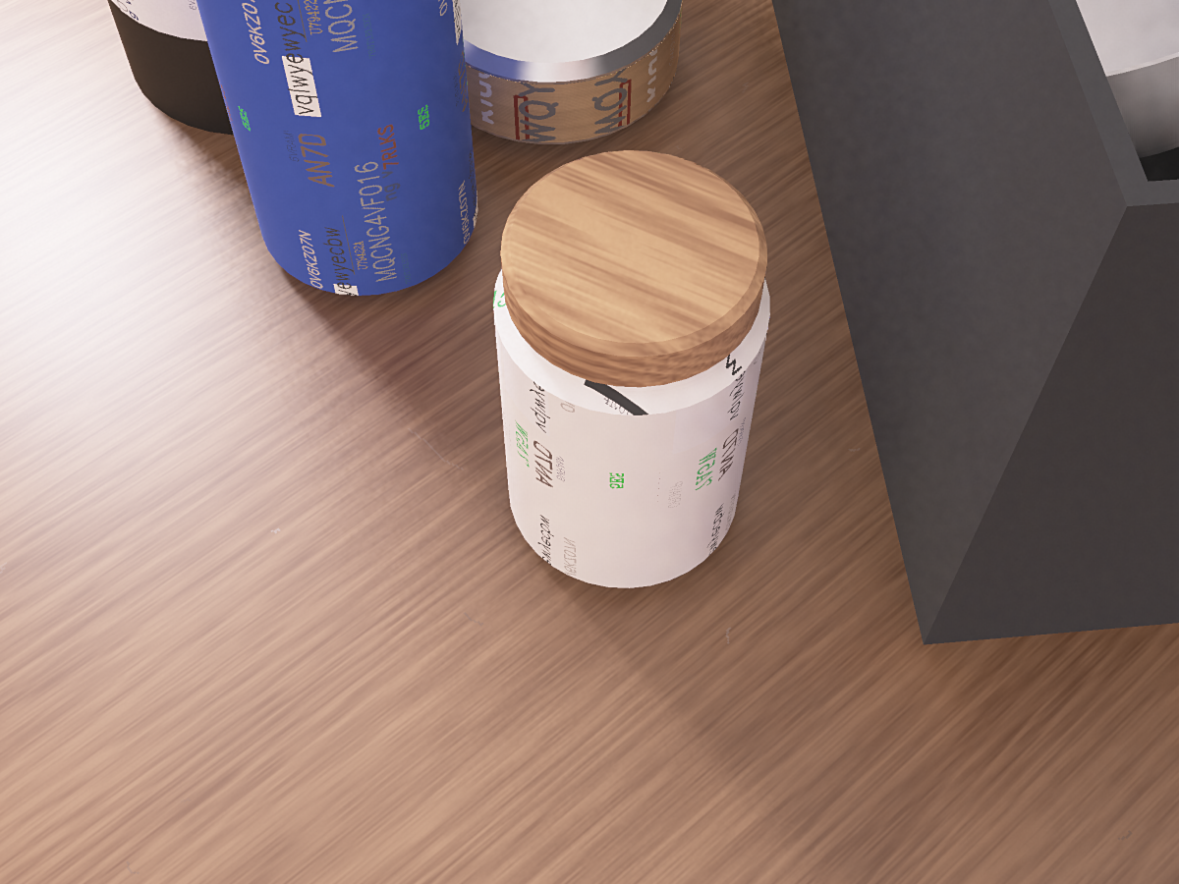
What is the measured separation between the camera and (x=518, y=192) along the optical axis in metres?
0.467

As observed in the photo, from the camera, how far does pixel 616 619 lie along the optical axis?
0.387m

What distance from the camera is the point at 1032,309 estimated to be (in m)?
0.286

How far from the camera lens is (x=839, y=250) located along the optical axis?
443 millimetres

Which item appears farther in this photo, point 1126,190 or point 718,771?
point 718,771

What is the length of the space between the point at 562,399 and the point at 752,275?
0.048m

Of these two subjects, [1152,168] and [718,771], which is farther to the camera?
[1152,168]

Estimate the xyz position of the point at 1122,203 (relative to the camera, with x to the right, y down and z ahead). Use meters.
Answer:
(0.087, -0.039, 0.242)

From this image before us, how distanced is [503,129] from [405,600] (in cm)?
16.4

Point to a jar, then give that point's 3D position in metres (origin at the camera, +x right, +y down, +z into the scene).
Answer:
(629, 362), at (0.008, -0.016, 0.304)

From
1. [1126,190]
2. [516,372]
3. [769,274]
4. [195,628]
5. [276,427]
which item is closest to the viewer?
[1126,190]

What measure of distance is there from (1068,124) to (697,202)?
86 millimetres

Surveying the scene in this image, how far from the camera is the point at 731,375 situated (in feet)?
1.052

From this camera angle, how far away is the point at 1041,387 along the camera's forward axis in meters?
0.284

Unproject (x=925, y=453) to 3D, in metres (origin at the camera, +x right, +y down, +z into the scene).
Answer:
(0.084, 0.003, 0.368)

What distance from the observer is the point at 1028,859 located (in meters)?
0.353

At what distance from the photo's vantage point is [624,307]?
1.006ft

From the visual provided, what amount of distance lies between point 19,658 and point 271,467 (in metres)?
0.082
